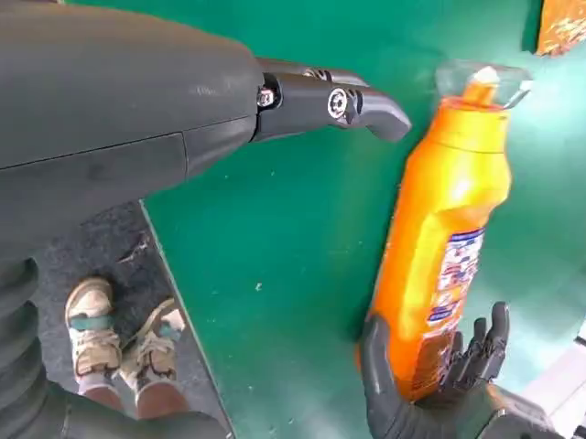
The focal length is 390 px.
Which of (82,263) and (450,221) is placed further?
(82,263)

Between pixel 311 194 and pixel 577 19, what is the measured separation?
275 millimetres

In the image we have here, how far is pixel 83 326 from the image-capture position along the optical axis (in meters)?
0.979

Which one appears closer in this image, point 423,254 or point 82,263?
point 423,254

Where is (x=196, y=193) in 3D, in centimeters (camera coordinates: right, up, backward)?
(-5.6, 1.5, -23.0)

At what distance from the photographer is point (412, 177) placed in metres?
0.292

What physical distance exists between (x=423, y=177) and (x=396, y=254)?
6.8 centimetres

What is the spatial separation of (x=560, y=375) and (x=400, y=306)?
4.614ft

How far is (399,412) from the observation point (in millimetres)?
311

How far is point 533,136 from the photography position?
0.383 metres

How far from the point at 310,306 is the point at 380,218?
0.309 feet

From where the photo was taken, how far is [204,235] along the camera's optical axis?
0.246 meters

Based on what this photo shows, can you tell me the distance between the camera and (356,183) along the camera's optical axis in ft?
0.959

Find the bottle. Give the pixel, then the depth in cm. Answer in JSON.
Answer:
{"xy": [441, 238], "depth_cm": 29.1}

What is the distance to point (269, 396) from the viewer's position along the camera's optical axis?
0.355 meters

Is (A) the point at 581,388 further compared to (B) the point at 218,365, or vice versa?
(A) the point at 581,388

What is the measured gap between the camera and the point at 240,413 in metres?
0.345

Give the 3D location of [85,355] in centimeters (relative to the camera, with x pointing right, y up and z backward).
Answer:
(-51.1, -33.6, -97.3)
